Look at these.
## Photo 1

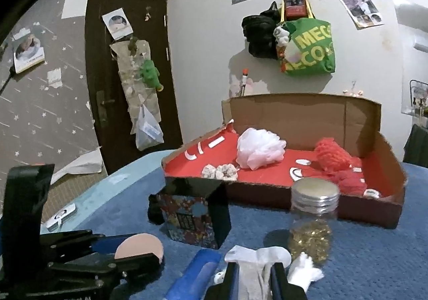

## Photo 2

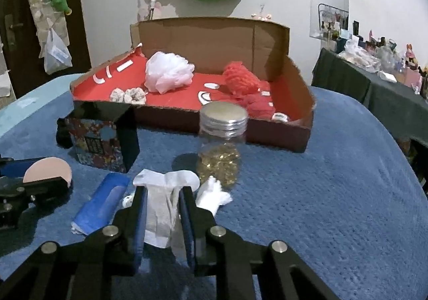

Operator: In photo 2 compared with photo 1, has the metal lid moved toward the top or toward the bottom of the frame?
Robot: Toward the top
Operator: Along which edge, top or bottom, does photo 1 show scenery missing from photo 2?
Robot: Top
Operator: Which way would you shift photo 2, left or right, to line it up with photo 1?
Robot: Right
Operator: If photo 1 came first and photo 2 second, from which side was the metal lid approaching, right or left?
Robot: Right
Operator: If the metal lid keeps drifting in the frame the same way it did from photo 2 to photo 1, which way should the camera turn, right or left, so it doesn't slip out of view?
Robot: Right
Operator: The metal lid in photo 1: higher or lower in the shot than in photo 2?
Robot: Lower
